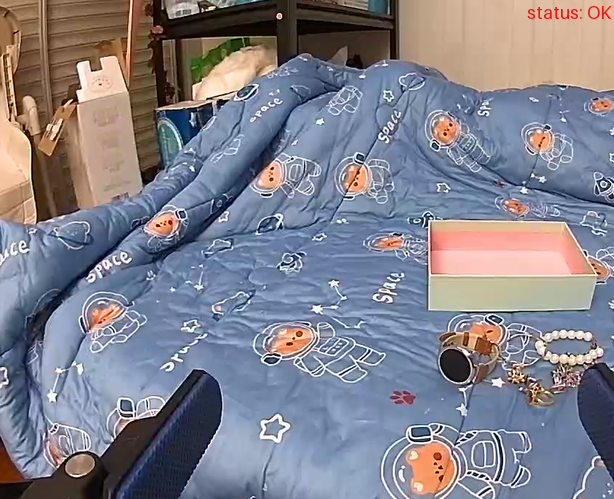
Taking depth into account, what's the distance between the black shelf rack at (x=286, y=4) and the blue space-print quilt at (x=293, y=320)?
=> That's roughly 0.812 m.
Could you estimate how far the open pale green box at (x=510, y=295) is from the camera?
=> It's roughly 0.462 m from the lens.
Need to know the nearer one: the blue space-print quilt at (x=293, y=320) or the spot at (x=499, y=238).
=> I'd say the blue space-print quilt at (x=293, y=320).
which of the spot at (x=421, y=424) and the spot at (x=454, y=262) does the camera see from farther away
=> The spot at (x=454, y=262) sits farther back.
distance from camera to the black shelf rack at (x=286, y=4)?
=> It's roughly 0.962 m from the lens.
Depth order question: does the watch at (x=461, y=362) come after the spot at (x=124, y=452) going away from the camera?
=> Yes.
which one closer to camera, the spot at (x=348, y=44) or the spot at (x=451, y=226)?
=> The spot at (x=451, y=226) is nearer.
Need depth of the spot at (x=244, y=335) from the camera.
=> The camera is 0.471 m from the spot at (x=244, y=335).
